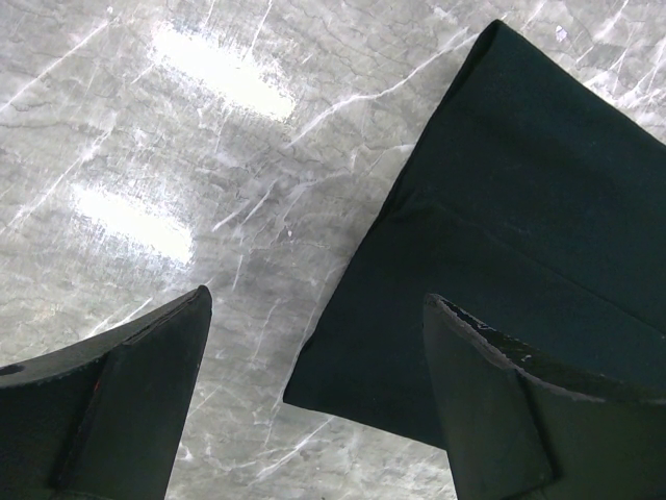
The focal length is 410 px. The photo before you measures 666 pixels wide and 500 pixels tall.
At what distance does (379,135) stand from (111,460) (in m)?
0.179

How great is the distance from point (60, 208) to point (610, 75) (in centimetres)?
29.8

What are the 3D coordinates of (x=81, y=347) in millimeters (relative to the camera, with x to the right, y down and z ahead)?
(-56, 21, 91)

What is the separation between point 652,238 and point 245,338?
0.260m

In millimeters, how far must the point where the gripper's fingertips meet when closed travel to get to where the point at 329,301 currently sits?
81

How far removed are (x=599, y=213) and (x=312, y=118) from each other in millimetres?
181

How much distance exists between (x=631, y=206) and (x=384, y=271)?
0.159 meters

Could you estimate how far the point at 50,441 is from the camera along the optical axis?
0.066 meters

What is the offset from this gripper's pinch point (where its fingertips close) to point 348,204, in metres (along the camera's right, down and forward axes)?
(0.015, -0.043, 0.069)

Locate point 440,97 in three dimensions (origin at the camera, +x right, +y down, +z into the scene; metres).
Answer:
(0.057, -0.081, 0.212)

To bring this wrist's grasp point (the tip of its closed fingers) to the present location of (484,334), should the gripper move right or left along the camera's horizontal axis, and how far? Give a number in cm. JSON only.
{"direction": "right", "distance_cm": 4.4}

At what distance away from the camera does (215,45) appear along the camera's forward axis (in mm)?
187

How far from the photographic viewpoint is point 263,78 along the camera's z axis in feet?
0.637

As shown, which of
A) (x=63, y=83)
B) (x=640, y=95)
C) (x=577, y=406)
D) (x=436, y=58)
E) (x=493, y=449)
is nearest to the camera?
(x=577, y=406)

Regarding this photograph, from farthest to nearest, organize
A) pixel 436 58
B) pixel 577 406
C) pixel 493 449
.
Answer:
pixel 436 58 → pixel 493 449 → pixel 577 406

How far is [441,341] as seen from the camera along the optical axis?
124mm

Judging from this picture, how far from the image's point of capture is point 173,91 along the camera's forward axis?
189 mm

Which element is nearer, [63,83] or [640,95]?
[63,83]

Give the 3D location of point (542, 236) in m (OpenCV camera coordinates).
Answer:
(0.125, -0.009, 0.240)

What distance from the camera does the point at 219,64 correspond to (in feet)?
0.620

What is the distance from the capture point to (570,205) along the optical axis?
0.780 ft

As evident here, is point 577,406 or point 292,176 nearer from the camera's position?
point 577,406

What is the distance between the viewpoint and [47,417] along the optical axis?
6.5cm

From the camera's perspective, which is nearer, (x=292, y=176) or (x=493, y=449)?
(x=493, y=449)

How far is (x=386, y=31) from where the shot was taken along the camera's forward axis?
0.651 ft

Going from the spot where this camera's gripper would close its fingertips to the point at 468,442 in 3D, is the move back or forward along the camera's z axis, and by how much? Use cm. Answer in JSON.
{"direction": "back", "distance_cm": 5.0}

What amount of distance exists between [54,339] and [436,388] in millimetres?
194
